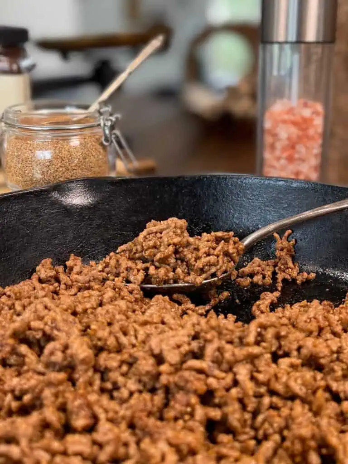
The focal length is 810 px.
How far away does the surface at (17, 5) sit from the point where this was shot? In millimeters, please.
Its depth is about 830 mm.
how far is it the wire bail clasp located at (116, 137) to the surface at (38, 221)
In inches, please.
Roughly 5.0 in.
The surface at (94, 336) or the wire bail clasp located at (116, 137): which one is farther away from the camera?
The wire bail clasp located at (116, 137), by depth.
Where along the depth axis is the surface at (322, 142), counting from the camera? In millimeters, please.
I'd estimate 726 mm.
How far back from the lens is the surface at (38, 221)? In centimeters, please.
Looks like 55.0 cm.
